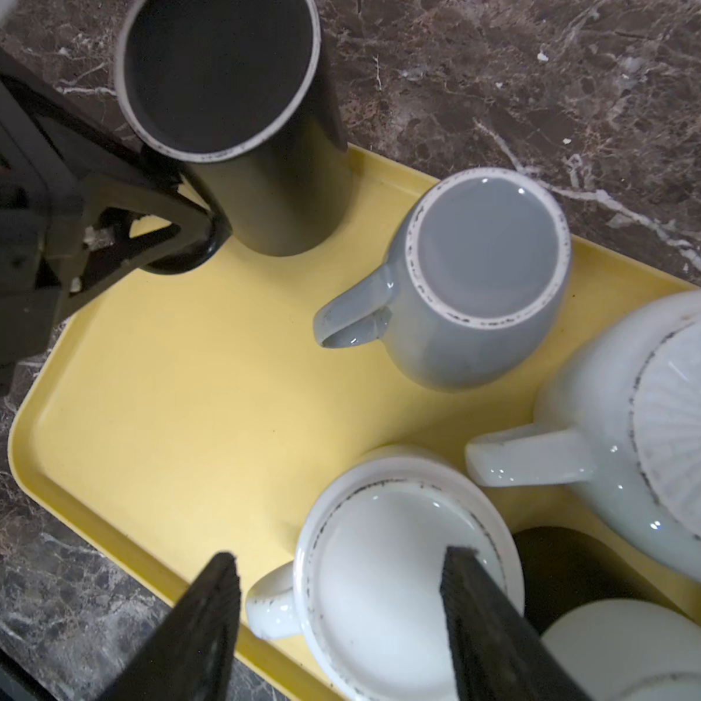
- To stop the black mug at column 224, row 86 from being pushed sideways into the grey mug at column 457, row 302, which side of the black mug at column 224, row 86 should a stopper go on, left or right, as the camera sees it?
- right
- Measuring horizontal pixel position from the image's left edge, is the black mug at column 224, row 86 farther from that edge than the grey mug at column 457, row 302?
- no
